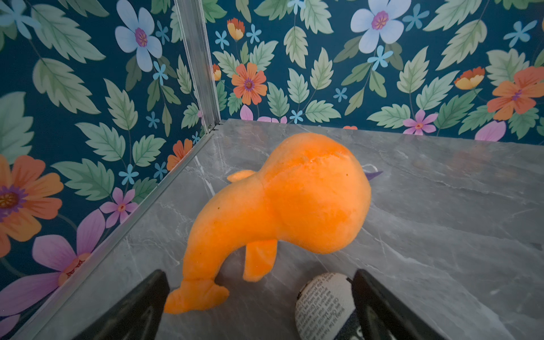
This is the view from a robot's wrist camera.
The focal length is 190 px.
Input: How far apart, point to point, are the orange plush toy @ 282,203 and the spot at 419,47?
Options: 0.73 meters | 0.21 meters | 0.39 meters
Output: 0.39 meters
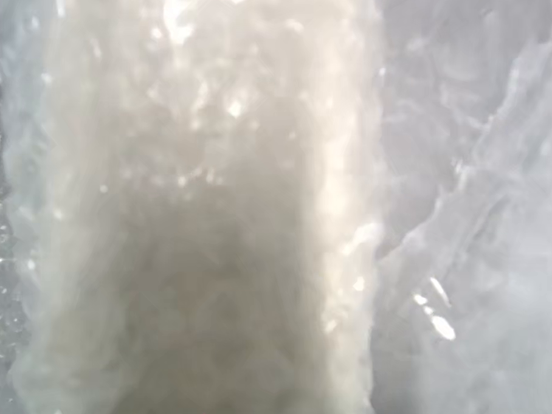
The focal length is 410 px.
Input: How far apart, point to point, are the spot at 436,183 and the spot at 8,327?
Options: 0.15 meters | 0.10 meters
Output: 0.15 meters
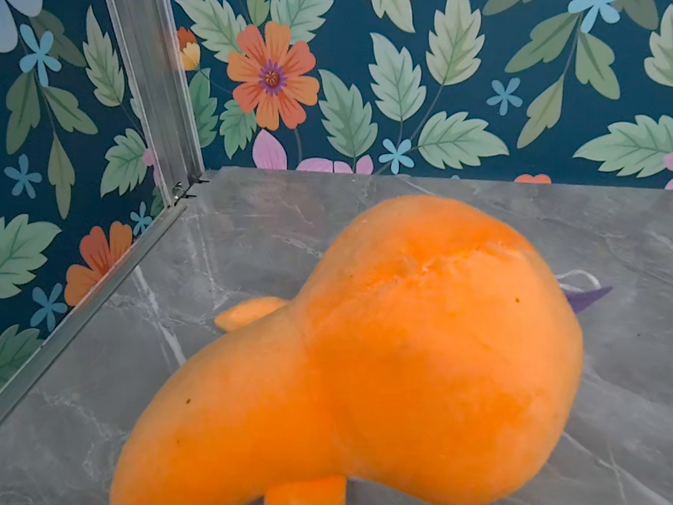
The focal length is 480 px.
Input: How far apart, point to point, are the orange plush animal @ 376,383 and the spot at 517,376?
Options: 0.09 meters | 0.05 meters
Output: 0.05 meters
